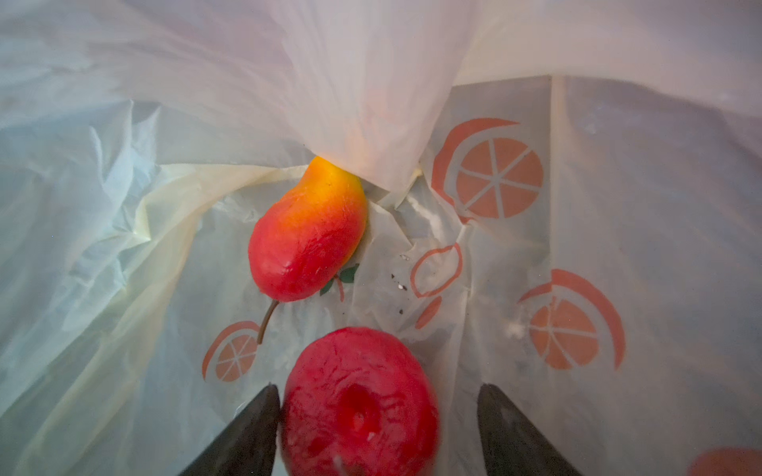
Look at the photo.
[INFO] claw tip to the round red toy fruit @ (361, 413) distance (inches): 0.4
